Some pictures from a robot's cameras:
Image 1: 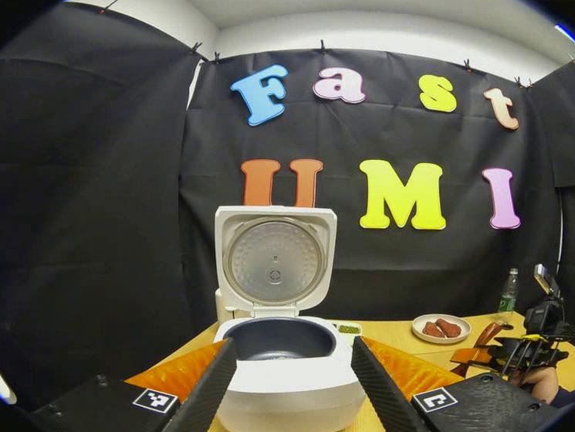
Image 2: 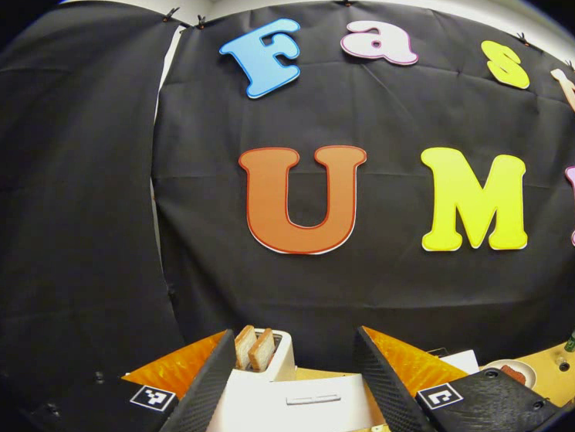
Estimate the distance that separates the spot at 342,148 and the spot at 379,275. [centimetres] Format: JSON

{"answer_cm": 35.9}

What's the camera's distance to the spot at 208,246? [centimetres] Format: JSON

{"answer_cm": 62.5}

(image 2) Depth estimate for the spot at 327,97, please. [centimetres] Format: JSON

{"answer_cm": 56.9}

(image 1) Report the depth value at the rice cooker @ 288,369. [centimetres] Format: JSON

{"answer_cm": 23.7}

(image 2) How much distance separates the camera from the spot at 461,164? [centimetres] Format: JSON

{"answer_cm": 49.8}

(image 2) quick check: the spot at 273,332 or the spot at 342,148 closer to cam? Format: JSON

{"answer": "spot at 273,332"}

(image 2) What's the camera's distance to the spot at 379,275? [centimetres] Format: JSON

{"answer_cm": 54.8}

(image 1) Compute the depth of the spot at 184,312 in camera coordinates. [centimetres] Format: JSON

{"answer_cm": 87.5}

